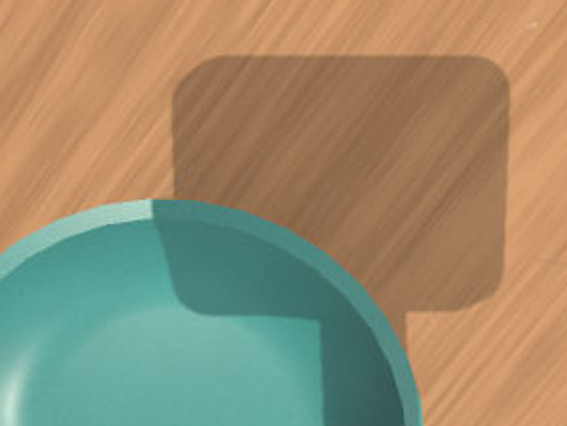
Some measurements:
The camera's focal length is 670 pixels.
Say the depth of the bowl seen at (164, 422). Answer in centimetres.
The bowl seen at (164, 422) sits about 11.7 cm away.

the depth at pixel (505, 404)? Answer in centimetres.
Close to 12.5 cm.

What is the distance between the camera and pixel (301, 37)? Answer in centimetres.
The depth is 11.6 cm.

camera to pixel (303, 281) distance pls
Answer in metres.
Pixel (303, 281) sits about 0.108 m away.

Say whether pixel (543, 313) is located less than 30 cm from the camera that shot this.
yep

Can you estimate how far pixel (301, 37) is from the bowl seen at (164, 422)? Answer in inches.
approx 2.8 in

